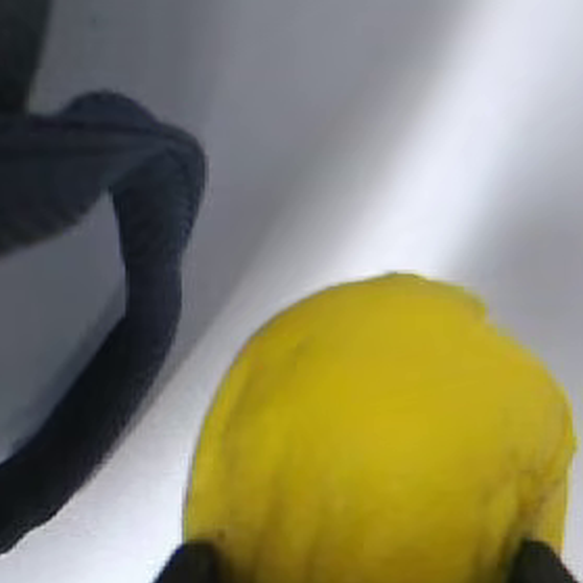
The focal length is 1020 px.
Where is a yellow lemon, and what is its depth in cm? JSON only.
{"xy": [385, 448], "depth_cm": 10.8}
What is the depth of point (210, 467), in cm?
12.0
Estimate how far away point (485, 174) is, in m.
0.207
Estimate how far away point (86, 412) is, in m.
0.225
